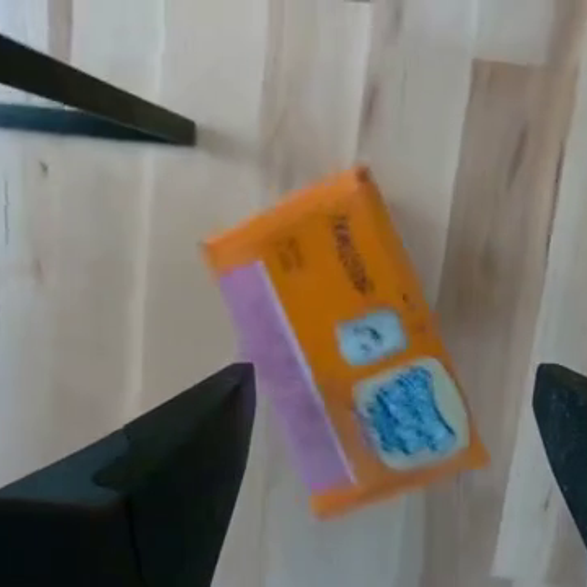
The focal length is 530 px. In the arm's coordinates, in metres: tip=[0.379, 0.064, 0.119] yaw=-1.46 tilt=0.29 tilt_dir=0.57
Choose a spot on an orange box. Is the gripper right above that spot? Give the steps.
Orange box: pixel (341, 344)
Where the gripper would land: (404, 385)
Offset right in the picture ≈ -0.014 m
Offset up in the picture ≈ 0.010 m
Picture right, in the arm's axes = (cos(yaw), sin(yaw)) = (cos(-1.46), sin(-1.46)) = (0.111, -0.994)
Picture up, in the arm's axes = (-sin(yaw), cos(yaw)) = (0.994, 0.111)
Move = offset right × picture right + offset up × picture up = -0.014 × (0.111, -0.994) + 0.010 × (0.994, 0.111) = (0.008, 0.015) m
Target = tip + move = (0.379, 0.064) + (0.008, 0.015) = (0.387, 0.079) m
Length of the move = √(0.008² + 0.015²) = 0.017 m
Lined up (within 0.02 m)? 0.017 < 0.02, so yes
